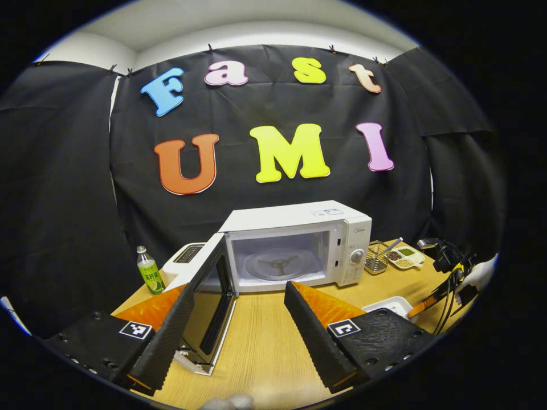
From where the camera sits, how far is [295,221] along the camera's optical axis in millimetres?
450

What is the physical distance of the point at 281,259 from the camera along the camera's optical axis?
1.902 ft

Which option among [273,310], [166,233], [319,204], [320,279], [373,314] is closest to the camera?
[373,314]

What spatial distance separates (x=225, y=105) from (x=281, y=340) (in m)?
0.97

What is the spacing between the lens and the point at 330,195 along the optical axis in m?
0.81

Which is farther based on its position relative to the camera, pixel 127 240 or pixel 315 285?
pixel 127 240

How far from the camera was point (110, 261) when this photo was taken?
1.737 feet

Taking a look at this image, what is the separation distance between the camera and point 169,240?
28.06 inches

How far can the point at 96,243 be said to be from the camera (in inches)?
18.65

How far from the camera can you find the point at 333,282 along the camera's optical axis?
1.622 feet

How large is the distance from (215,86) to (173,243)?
879mm

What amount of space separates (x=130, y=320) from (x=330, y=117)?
3.226ft

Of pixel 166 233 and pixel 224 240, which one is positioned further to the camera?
pixel 166 233

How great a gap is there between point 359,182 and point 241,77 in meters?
0.82

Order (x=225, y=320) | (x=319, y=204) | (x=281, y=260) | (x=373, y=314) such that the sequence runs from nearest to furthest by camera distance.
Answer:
1. (x=373, y=314)
2. (x=225, y=320)
3. (x=281, y=260)
4. (x=319, y=204)

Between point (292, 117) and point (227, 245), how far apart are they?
2.283ft

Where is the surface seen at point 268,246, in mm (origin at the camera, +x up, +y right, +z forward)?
(-166, -14, 632)

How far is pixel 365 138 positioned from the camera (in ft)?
2.56

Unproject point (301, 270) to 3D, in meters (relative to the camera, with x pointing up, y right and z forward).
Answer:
(-0.220, 0.090, 0.512)

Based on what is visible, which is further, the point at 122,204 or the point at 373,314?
the point at 122,204

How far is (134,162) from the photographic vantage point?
2.036 ft

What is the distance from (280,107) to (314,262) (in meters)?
0.75

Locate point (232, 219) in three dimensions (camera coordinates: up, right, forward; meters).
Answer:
(-0.048, -0.120, 0.520)
